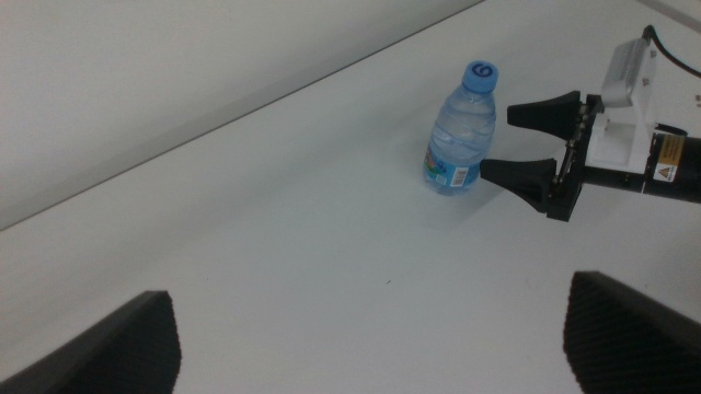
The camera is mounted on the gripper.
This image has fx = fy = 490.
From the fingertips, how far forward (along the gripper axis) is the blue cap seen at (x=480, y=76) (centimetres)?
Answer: 36.5 cm
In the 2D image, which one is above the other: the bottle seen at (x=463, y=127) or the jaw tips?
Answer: the bottle seen at (x=463, y=127)
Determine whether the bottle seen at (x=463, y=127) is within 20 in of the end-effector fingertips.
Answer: yes
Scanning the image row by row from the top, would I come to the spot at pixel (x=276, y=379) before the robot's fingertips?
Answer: no
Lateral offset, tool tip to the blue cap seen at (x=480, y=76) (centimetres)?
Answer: 11.6 cm to the right
